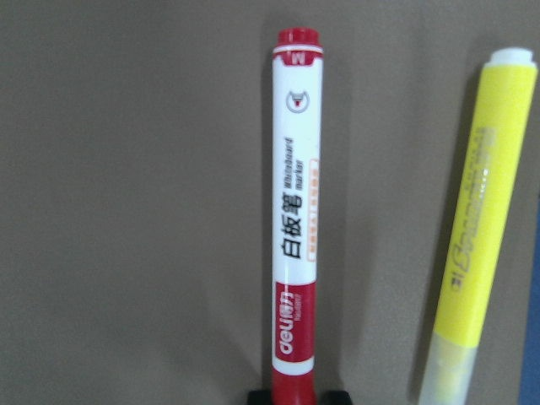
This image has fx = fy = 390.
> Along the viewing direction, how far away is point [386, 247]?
Estimated at 5.6 in.
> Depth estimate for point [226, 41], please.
Point [226, 41] sits about 5.1 in away.
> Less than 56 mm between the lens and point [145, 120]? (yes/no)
No
